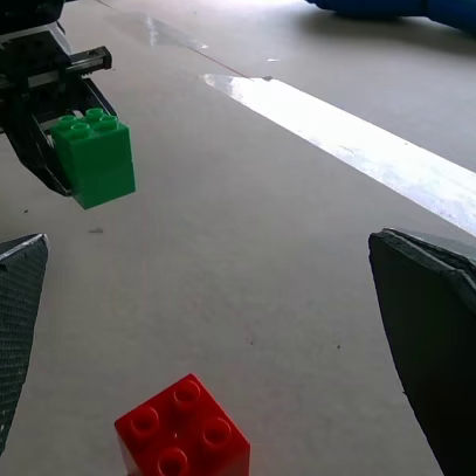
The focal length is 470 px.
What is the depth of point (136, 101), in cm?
42.0
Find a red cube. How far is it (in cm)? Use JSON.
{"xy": [184, 434], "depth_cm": 14.1}
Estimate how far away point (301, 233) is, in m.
0.262
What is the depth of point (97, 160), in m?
0.235
